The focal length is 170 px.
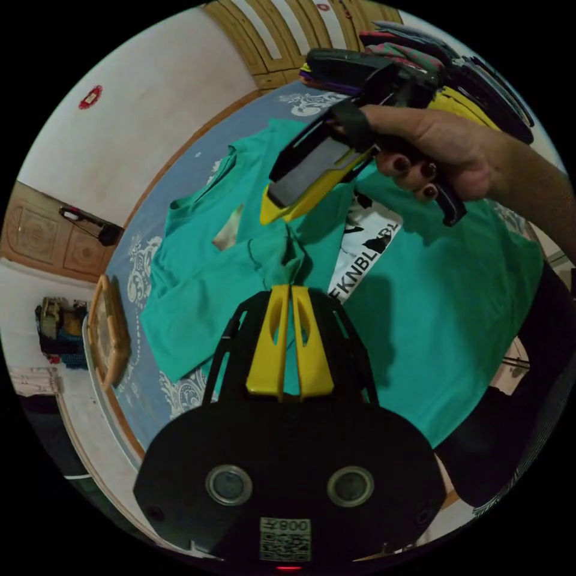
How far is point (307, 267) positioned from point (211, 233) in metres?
0.27

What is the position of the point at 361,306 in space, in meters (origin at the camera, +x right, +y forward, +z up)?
(0.118, 0.269, -0.022)

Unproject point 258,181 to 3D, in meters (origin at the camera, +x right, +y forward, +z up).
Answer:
(-0.083, 0.366, 0.280)

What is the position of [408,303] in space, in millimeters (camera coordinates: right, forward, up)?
(199, 246, -17)

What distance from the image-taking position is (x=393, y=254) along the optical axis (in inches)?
10.27

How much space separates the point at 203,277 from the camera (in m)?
0.36

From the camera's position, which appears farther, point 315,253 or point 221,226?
point 221,226

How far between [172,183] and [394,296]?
821 mm

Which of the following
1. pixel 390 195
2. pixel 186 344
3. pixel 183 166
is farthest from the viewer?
pixel 183 166

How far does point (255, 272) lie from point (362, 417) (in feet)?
1.01

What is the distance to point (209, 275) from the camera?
0.36m

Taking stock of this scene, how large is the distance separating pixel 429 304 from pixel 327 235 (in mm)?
223

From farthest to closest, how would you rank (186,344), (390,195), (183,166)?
(183,166), (186,344), (390,195)

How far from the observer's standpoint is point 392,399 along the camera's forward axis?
23.5cm

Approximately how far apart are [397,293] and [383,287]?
0.03 meters

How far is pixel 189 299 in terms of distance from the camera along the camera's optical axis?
14.29 inches

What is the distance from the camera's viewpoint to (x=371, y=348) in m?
0.26

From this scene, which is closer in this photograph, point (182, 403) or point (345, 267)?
point (345, 267)

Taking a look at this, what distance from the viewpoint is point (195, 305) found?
356 millimetres

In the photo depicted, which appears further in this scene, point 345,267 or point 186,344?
point 186,344

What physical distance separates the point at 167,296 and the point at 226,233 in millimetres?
227

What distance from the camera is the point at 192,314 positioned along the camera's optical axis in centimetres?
35.4

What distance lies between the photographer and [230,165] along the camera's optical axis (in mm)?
389
